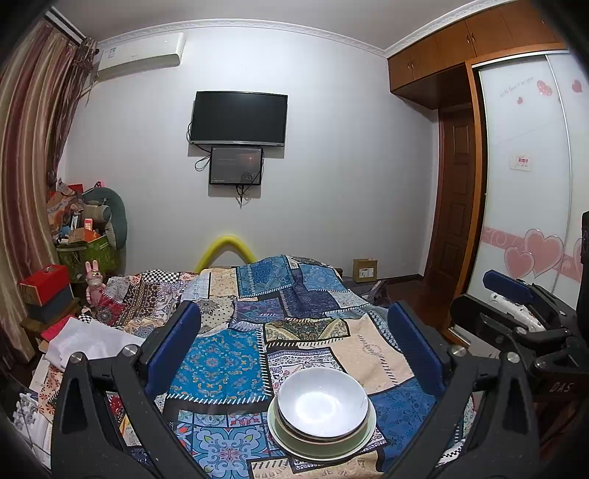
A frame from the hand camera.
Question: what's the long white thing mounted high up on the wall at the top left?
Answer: an air conditioner

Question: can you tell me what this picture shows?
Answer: a robot gripper reaches over a patchwork-covered surface with a white bowl on some stacked dishes, in a room with screens on a white wall.

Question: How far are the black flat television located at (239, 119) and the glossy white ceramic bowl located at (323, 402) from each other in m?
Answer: 1.71 meters

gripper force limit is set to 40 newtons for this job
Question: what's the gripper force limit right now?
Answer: the gripper force limit is 40 newtons.

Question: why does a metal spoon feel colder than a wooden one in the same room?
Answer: metal conducts heat away from your hand faster than wood does.

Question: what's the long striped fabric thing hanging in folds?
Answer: curtain

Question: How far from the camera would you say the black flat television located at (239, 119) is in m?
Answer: 1.48 meters

